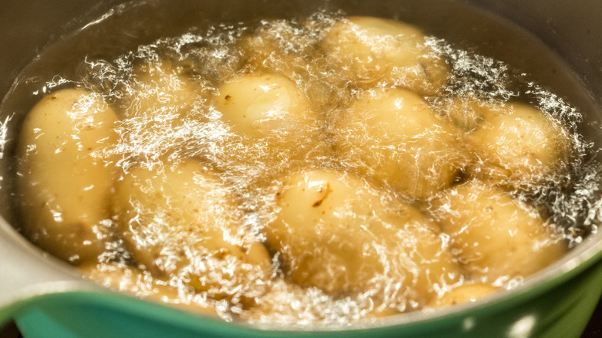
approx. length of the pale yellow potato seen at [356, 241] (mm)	78
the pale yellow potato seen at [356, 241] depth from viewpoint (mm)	327
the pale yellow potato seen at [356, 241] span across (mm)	45
